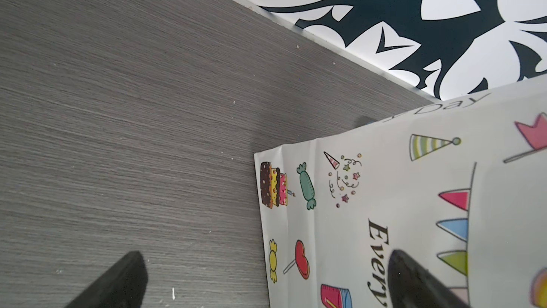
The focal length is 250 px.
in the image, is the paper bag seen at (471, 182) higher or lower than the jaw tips The paper bag seen at (471, 182) is higher in the image.
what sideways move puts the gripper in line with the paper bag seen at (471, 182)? Probably 111 millimeters to the right.
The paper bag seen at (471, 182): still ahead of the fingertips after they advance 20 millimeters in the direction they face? Yes.
